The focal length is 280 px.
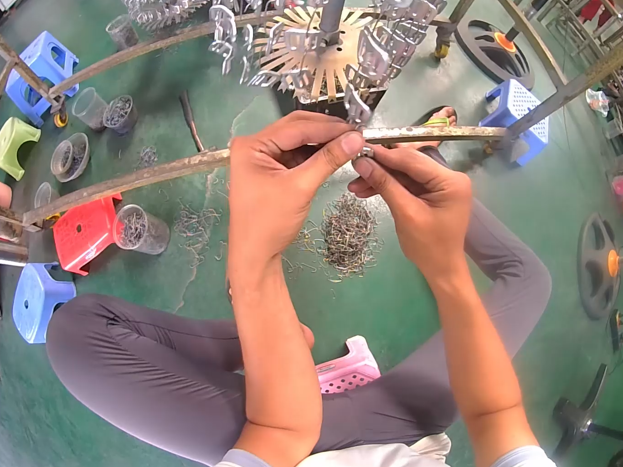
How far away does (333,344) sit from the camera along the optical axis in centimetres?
66.0

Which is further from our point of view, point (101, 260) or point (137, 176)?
point (101, 260)

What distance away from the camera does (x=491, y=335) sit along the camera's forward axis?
0.779 feet

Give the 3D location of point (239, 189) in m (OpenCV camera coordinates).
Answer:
(-0.053, -0.032, 0.201)

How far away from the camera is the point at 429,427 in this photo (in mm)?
363

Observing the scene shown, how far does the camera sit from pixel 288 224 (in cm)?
20.2

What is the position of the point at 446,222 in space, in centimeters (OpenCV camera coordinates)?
(11.1, -0.9, 21.1)

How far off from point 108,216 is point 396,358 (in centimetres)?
84.4

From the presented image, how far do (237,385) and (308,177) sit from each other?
0.292m

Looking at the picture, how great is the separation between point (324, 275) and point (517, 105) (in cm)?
84.1

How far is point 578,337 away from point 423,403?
0.987 m

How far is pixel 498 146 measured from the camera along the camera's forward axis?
71.7cm

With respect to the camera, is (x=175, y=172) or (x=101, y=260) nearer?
(x=175, y=172)

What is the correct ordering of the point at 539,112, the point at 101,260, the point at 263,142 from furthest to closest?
the point at 101,260
the point at 539,112
the point at 263,142

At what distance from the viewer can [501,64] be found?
0.878 m

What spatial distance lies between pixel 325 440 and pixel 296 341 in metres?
0.228

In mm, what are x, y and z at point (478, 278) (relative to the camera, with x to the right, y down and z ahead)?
(369, 100, 539)

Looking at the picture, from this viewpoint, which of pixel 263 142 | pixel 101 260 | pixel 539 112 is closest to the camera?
pixel 263 142

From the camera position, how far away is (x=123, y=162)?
70.4 centimetres

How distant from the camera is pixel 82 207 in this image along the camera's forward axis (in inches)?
22.79

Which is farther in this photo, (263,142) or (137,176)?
(137,176)

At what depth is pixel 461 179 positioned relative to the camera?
20.9 cm

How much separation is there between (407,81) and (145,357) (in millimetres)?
996
